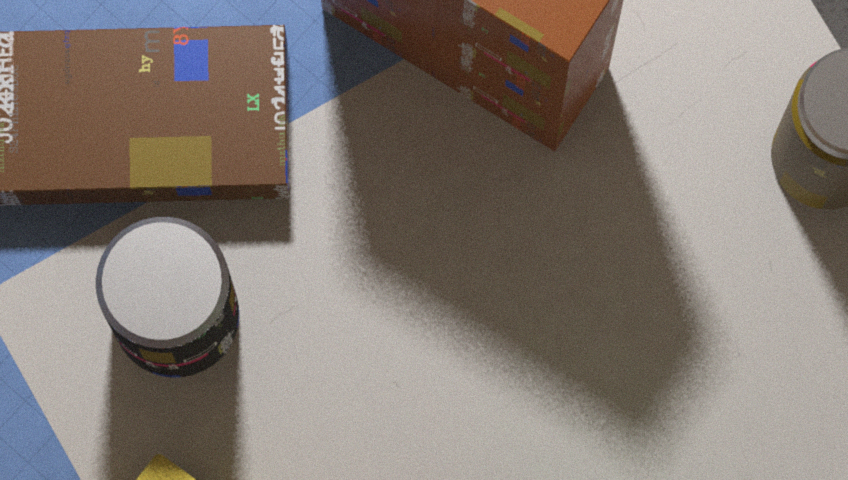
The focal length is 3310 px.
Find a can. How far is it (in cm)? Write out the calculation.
Location: (168, 296)
Opposite edges: (110, 326), (227, 267)
Apparent size = sqrt((227 - 110)^2 + (326 - 267)^2) = 131 px
Real size: about 7.2 cm
Depth = focal length * real size / apparent size = 3310 * 7.2 / 131 = 181.9 cm
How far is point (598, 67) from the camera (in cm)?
190.2
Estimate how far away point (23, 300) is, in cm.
193.4
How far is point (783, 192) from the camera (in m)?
1.947
